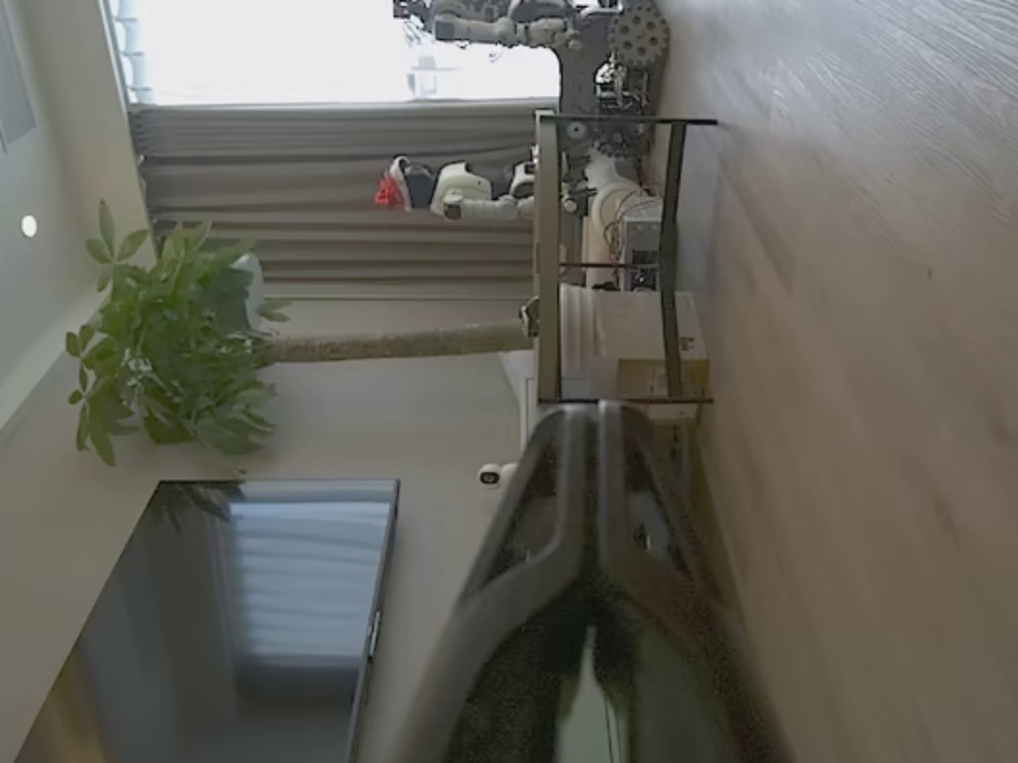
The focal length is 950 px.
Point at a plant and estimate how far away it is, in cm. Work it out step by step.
Pixel: (172, 351)
Opposite edges: (163, 441), (184, 230)
Size in the image = sqrt((184 - 163)^2 + (441 - 230)^2) = 212 px
Real size: about 84.0 cm
Distance = focal length * real size / size in the image = 950 * 84.0 / 212 = 376.4 cm
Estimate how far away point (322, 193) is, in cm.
411.9
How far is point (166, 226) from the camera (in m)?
4.240
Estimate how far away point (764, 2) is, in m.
1.933
